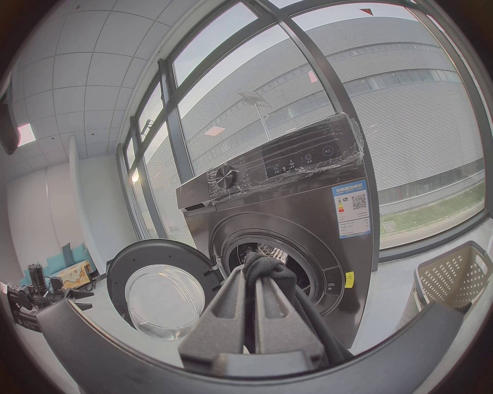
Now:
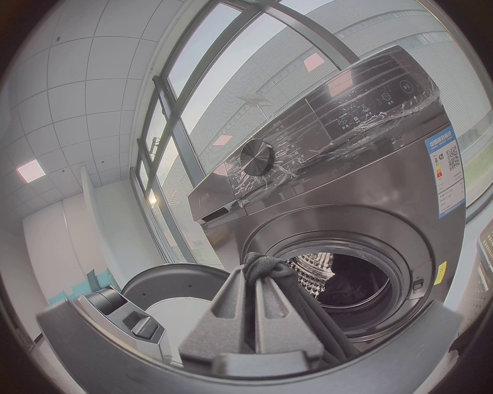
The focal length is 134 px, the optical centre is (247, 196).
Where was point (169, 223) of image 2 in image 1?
[149, 205]
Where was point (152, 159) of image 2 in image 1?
[142, 140]
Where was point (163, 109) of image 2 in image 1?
[162, 94]
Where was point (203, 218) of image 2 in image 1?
[186, 208]
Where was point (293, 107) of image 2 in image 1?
[253, 150]
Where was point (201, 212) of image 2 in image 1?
[185, 203]
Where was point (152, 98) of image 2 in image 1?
[153, 80]
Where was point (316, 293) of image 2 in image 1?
hidden
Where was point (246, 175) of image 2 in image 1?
[218, 187]
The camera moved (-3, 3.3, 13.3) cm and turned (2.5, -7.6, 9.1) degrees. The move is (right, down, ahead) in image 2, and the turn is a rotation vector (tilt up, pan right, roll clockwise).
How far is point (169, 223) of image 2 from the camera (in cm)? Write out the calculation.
In image 1: (149, 205)
Lens distortion: too large to triangulate
Depth by eye ~ 222.4 cm
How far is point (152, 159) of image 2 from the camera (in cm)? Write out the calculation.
In image 1: (142, 140)
Lens distortion: too large to triangulate
Depth by eye ~ 212.3 cm
